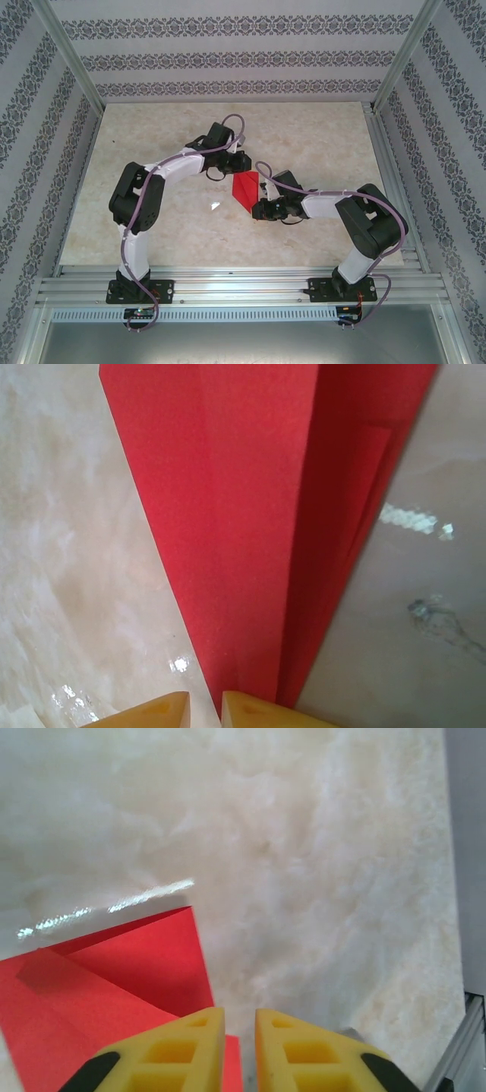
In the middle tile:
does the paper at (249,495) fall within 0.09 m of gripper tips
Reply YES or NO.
YES.
